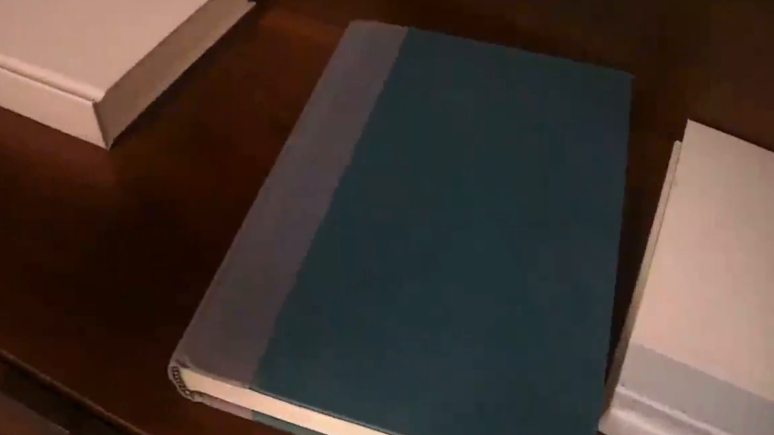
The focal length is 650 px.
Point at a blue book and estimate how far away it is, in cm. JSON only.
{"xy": [409, 302], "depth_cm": 26.4}
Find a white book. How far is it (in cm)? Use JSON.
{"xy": [68, 24], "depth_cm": 37.2}
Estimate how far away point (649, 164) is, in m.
0.35
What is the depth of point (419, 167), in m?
0.30
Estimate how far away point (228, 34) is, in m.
0.42
